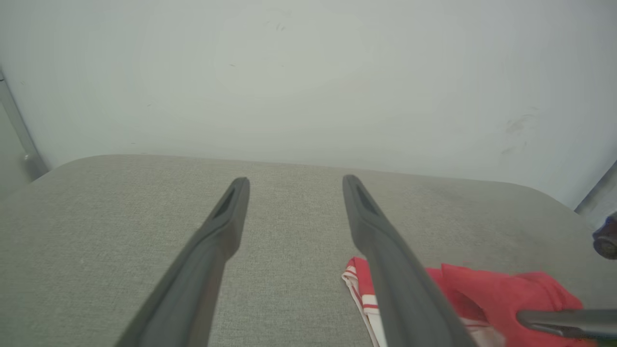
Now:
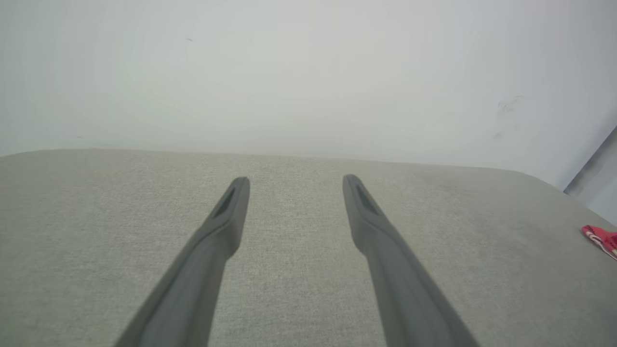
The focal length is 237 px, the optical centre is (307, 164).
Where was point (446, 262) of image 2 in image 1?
[443, 257]
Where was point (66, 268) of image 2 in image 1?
[153, 246]
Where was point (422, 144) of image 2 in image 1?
[433, 158]
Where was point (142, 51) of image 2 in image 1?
[192, 75]
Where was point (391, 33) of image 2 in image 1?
[405, 59]
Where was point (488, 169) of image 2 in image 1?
[493, 183]
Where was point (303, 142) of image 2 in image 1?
[324, 154]
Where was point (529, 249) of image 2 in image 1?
[519, 252]
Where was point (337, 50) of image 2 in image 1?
[356, 74]
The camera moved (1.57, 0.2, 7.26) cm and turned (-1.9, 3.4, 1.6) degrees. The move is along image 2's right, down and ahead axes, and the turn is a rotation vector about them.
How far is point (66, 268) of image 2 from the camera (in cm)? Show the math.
Same point in image 1: (153, 246)
Lens distortion: too large to triangulate
Depth by eye ~ 19.6 cm
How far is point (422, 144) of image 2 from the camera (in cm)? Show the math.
Same point in image 1: (433, 158)
Lens distortion: small
With the camera's turn undone = (433, 158) rotated by (1.9, -3.4, -1.6) degrees = (415, 147)
Disparity in x = 415 - 422 = -7 px, too small to triangulate
Depth by eye ~ 68.3 cm
